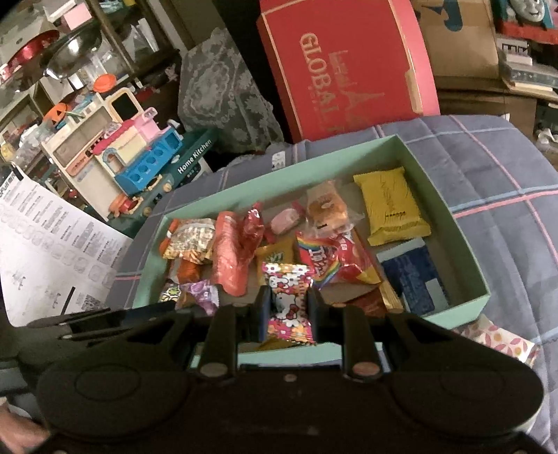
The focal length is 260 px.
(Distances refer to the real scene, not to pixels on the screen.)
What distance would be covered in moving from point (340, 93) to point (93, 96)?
35.15 inches

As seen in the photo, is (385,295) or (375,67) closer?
(385,295)

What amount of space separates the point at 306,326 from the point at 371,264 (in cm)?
14.8

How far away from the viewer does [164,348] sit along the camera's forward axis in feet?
0.197

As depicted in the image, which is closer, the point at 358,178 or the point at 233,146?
the point at 358,178

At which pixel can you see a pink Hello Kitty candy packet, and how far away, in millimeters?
[288, 297], 141 millimeters

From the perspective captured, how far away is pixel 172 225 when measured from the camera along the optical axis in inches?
13.93

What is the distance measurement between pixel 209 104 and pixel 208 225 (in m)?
0.777

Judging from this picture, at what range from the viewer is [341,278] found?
0.248 meters

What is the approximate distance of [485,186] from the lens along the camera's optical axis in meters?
0.258

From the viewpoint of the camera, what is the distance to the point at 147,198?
29.13 inches

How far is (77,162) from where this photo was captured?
644mm

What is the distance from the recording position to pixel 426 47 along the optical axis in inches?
16.23

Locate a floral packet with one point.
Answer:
(502,341)

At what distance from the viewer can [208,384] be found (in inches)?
1.95

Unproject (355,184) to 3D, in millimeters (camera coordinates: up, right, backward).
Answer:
(63, 91, -344)

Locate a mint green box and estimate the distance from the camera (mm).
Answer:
(464,244), 180 mm

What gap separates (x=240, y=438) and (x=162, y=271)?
0.369m

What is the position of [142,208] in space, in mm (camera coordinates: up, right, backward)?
(69, -464, -720)

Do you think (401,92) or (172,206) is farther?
(172,206)
